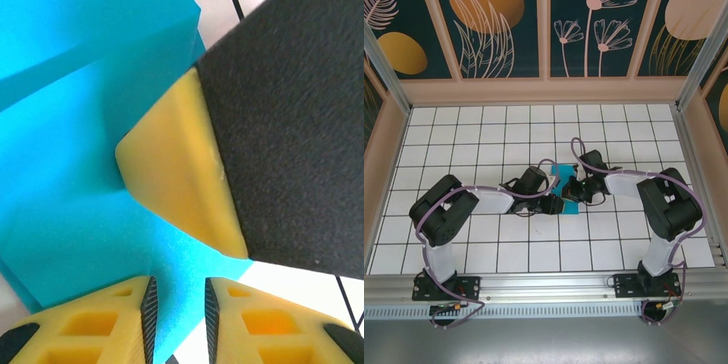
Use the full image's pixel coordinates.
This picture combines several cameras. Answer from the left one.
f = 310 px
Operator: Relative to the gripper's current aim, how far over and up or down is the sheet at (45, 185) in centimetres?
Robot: left by 3.4 centimeters; up by 3.7 centimeters
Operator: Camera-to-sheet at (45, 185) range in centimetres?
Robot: 7.7 centimeters
